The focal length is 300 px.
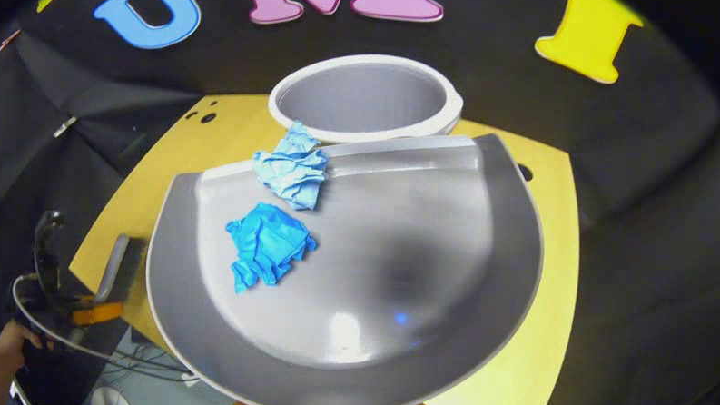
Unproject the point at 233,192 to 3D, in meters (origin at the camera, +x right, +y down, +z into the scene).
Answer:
(-0.081, -0.010, 0.176)

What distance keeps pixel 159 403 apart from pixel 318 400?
1427 millimetres

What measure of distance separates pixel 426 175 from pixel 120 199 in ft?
2.235

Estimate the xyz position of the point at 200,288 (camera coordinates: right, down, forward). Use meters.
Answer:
(-0.091, 0.053, 0.140)

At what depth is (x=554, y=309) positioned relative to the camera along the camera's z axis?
285 mm

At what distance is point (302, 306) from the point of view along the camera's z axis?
0.142 metres

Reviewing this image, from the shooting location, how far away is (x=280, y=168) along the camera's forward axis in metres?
0.167

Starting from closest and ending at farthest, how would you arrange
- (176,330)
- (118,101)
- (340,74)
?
1. (176,330)
2. (340,74)
3. (118,101)

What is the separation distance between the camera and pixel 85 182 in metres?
0.593

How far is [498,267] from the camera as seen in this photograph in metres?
0.132

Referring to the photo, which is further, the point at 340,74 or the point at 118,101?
the point at 118,101

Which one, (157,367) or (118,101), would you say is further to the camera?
(157,367)

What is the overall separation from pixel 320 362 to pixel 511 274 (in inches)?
4.18

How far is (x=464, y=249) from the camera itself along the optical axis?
0.149 metres

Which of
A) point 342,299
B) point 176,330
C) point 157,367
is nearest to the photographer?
point 176,330

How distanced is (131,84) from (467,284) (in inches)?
34.34

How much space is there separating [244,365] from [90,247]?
26.31 inches

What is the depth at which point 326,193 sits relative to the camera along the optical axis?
0.174 meters

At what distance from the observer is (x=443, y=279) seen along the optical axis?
143 mm

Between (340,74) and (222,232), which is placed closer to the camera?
(222,232)

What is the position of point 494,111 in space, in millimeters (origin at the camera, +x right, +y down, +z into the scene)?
(259, -209, 494)

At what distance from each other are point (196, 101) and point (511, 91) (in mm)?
763

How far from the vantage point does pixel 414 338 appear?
127mm
